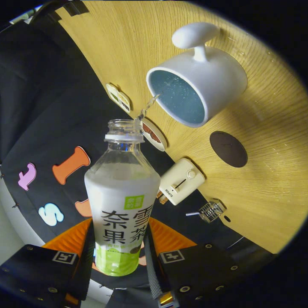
### Could you figure out which of the dark round coaster @ (228, 149) and the uncapped juice bottle @ (121, 201) is farther away?
The dark round coaster

### In this picture, how far from the camera is the cream toaster @ (182, 180) (inches)? Write numbers in words.
Nineteen inches

### Quick one: depth of the white cup @ (199, 81) (inches)? Write numbers in words.
Four inches

### What depth does the camera see the point at (37, 182) at (inches)? Write numbers in words.
Thirty inches

### Depth of the point at (17, 164) from the viewer (inches)? Write numbers in words.
Thirty-one inches

### Determine whether the point at (97, 118) is positioned at a distance of less than 20 inches from the camera. Return a boolean.
False

